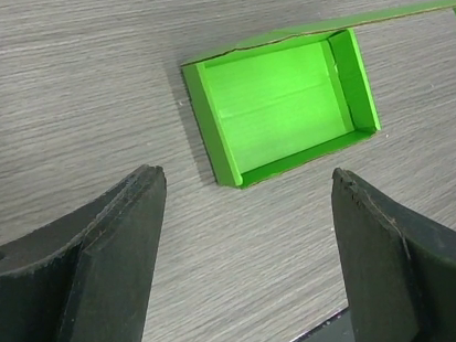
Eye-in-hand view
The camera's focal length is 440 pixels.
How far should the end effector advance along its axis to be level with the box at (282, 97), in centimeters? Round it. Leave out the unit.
13
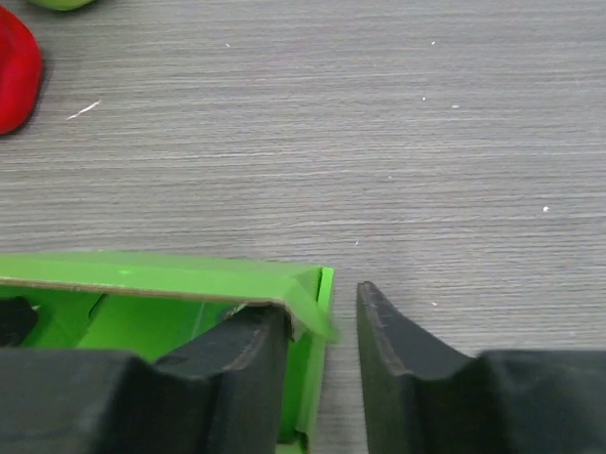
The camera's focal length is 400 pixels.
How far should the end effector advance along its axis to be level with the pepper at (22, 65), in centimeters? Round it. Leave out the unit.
17
